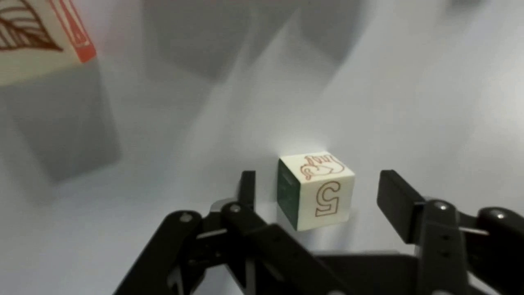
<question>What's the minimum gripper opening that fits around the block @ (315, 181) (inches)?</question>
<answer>The real-world width of the block @ (315, 181) is close to 1.7 inches.</answer>
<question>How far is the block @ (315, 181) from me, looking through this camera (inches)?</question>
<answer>The range from the camera to the block @ (315, 181) is 5.7 inches.</answer>
